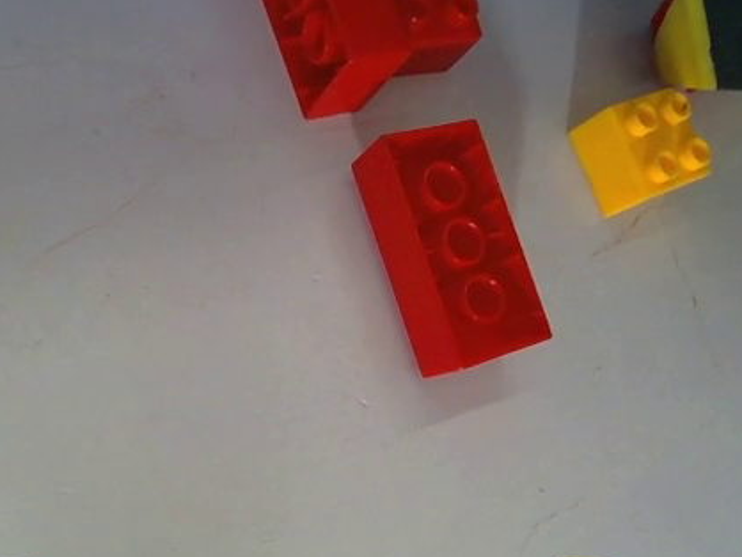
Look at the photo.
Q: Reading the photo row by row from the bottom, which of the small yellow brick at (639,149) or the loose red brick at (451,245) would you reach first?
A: the loose red brick
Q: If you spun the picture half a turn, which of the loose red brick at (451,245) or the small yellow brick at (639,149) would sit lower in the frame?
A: the small yellow brick
